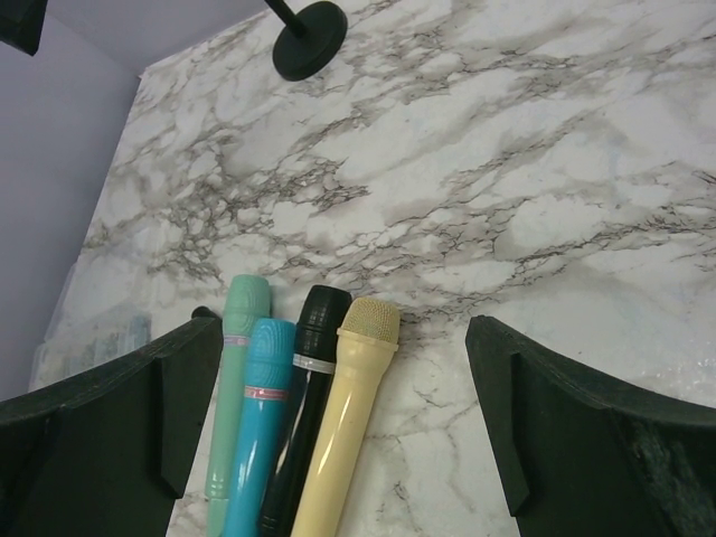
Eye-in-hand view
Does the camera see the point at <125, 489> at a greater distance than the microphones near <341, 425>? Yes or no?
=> no
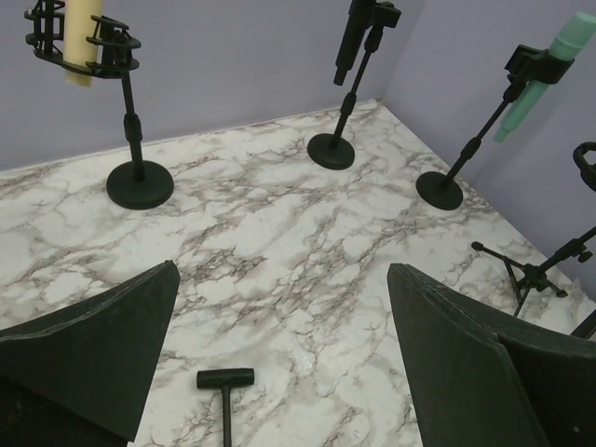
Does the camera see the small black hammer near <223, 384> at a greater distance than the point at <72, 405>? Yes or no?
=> yes
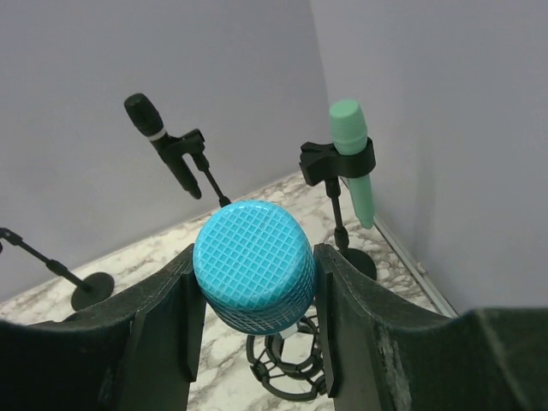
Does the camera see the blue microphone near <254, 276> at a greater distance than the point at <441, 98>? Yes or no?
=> no
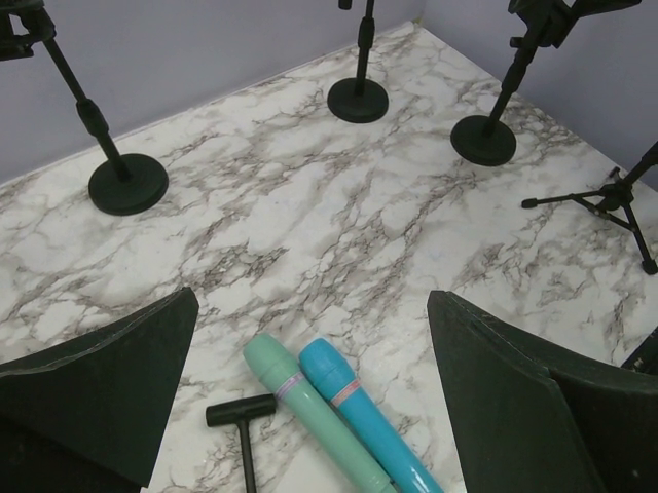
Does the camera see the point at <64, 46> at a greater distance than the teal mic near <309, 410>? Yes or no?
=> yes
